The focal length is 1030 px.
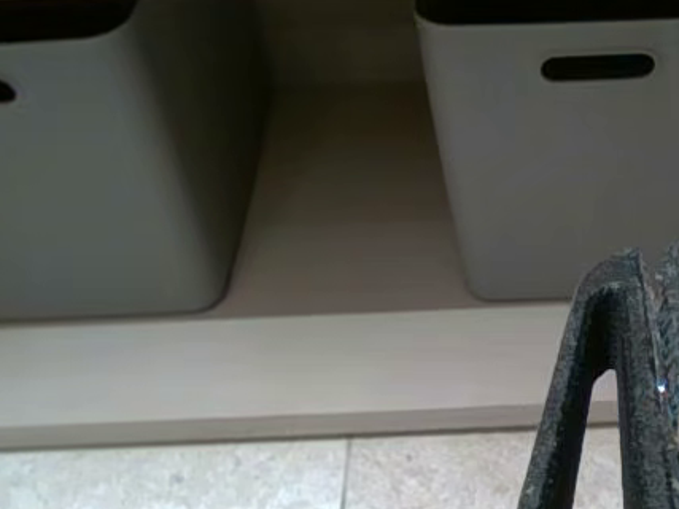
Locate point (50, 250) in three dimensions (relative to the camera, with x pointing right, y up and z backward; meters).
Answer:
(-0.221, 0.000, -0.878)

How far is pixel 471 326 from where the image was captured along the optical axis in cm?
86.9

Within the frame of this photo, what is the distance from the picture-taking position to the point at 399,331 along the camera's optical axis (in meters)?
0.878

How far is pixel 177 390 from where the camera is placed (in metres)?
0.878

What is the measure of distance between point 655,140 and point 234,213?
0.397m

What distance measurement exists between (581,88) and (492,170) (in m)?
0.102

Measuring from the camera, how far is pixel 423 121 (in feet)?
3.497

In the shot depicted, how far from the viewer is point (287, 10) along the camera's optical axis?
41.54 inches

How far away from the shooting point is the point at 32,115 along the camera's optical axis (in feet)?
2.535

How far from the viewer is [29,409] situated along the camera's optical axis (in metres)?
0.892

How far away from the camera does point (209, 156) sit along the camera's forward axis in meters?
0.884

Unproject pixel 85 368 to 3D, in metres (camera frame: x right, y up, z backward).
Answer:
(-0.205, -0.098, -0.914)

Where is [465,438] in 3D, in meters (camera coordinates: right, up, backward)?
(0.105, -0.153, -0.833)

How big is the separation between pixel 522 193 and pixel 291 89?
0.415 metres

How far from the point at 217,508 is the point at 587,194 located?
15.03 inches

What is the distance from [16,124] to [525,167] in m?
0.358

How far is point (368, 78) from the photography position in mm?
1105
